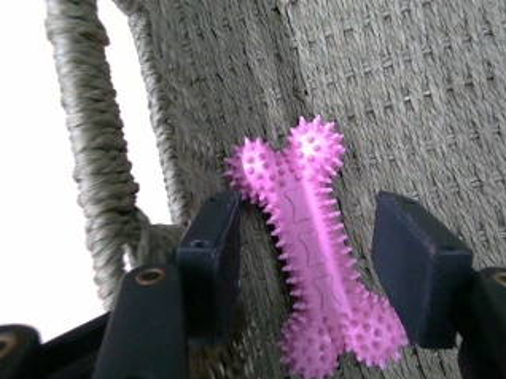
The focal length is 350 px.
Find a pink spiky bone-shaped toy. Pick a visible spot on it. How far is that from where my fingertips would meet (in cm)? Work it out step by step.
Where the fingertips would meet: pixel (300, 211), depth ≈ 11.2 cm
Pink spiky bone-shaped toy: pixel (342, 320), depth ≈ 15.2 cm
Forward = object depth - fingertip depth = 15.2 - 11.2 = 4.0 cm
Right of the fingertips ≈ 2.2 cm
Down from the fingertips ≈ 5.1 cm
Straight-line distance = √(forward² + right² + down²) = √(4.0² + 2.2² + 5.1²) = 6.8 cm
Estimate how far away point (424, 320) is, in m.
0.074
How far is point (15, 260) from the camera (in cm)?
21.6
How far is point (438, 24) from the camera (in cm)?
17.9
